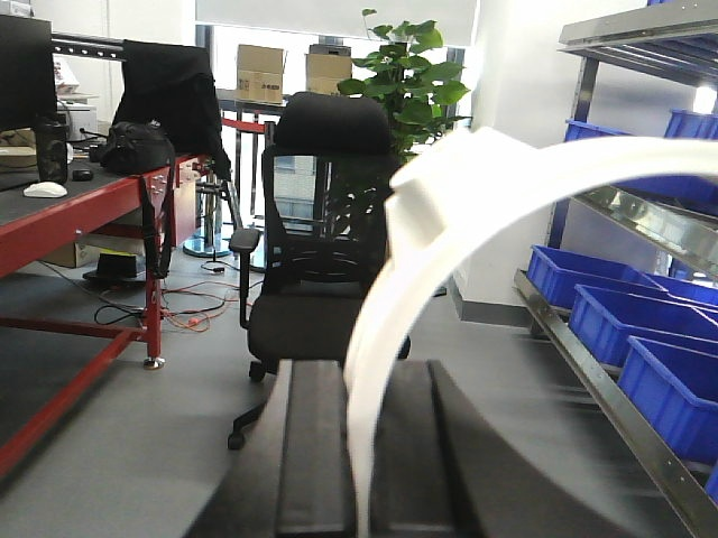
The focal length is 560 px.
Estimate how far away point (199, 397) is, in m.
1.97
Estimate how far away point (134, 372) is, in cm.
209.0
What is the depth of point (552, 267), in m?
2.17
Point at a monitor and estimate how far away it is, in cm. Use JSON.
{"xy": [28, 98], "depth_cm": 162.9}
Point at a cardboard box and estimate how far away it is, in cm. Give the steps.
Pixel: (260, 64)
Edge pixels: (258, 101), (261, 48)
Size in pixels = sqrt((261 - 258)^2 + (101 - 48)^2) = 53 px
Actual size: about 27.3 cm
Distance from the camera = focal length * actual size / size in pixels = 560 * 27.3 / 53 = 288.5 cm
